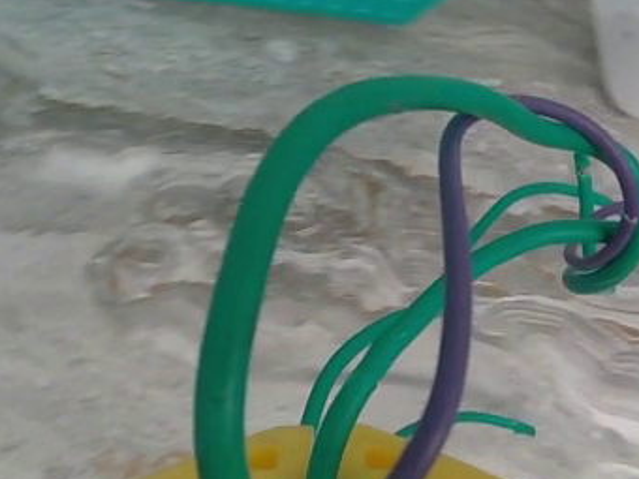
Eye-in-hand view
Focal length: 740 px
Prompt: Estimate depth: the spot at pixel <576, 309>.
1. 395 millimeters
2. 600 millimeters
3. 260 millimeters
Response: 3

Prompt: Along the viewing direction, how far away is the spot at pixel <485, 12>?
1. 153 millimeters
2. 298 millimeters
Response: 2

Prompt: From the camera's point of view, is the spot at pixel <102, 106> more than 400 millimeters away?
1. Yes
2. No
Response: 2

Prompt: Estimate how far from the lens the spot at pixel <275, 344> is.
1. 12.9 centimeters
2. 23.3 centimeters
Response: 2

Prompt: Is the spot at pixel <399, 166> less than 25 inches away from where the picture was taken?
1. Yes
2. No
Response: 1

